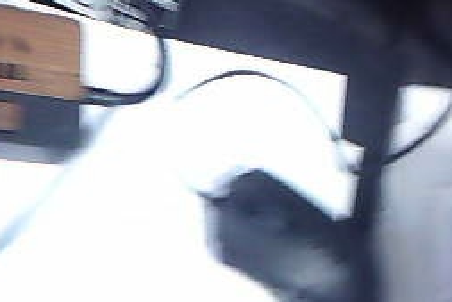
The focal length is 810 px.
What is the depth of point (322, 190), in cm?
48.3
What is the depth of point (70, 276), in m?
0.411
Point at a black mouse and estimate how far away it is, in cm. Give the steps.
Position in the image: (274, 234)
Endpoints: (267, 287), (327, 216)
Size in the image = sqrt((327 - 267)**2 + (287 - 216)**2) = 93 px
Actual size ~ 5.2 cm
Distance from the camera = focal length * actual size / size in the image = 810 * 5.2 / 93 = 45.3 cm
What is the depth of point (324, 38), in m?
0.505
